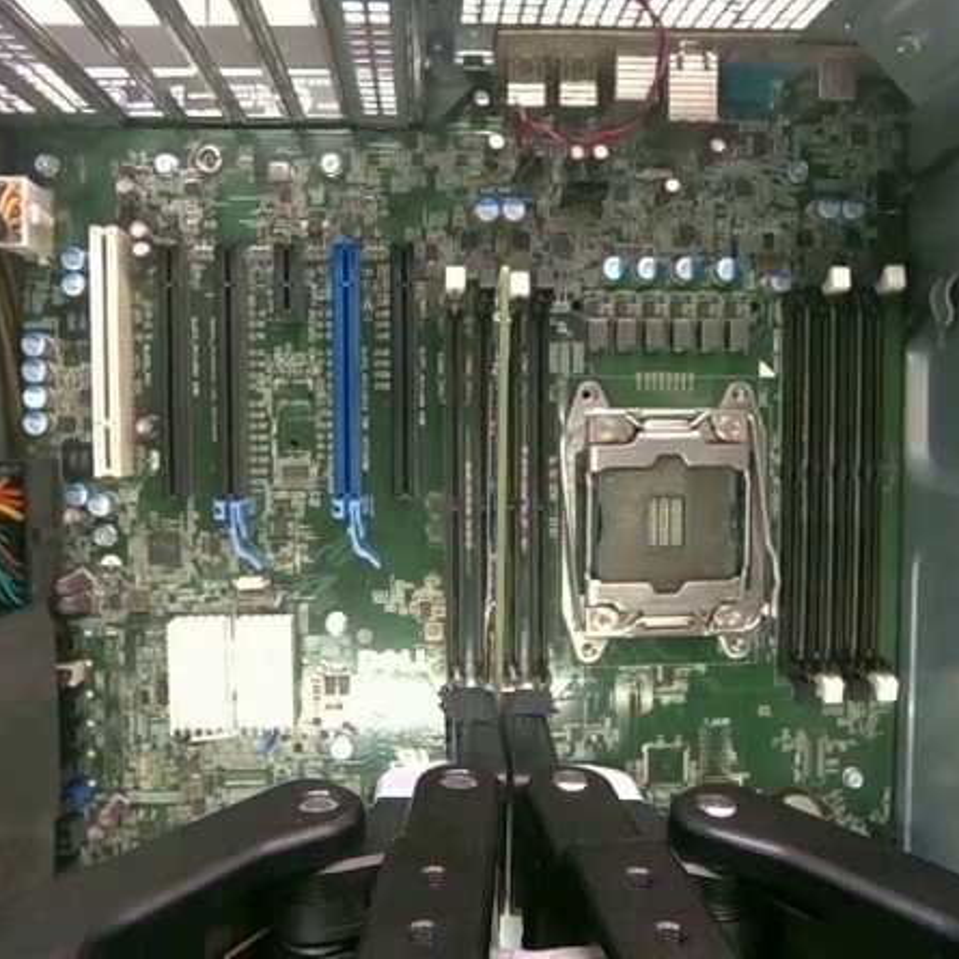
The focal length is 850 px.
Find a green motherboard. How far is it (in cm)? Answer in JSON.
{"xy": [274, 604], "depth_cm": 31.0}
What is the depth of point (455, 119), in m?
0.31
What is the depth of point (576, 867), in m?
0.09
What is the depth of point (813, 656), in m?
0.32
